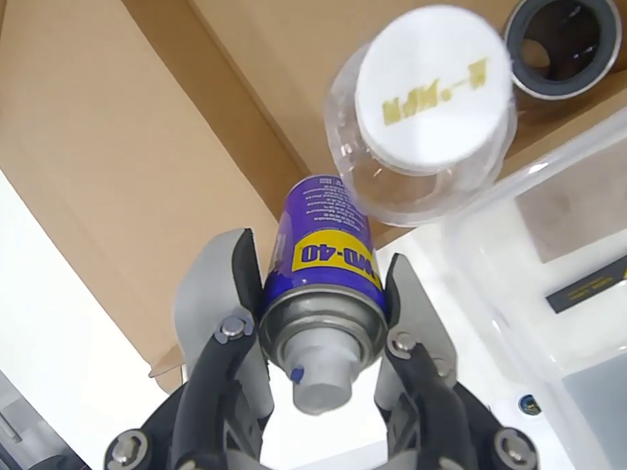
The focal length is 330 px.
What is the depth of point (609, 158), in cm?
20.7
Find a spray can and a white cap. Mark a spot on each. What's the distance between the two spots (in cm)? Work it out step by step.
Spray can: pixel (324, 320), depth ~ 10.2 cm
White cap: pixel (320, 360), depth ~ 9.7 cm
Gap in the image plane ~ 1.1 cm
Depth gap = 10.2 - 9.7 = 0.5 cm
Total distance = sqrt(gap in the image plane**2 + depth gap**2) = sqrt(1.1**2 + 0.5**2) = 1.2 cm
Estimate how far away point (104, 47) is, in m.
0.204
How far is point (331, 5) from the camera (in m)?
0.215
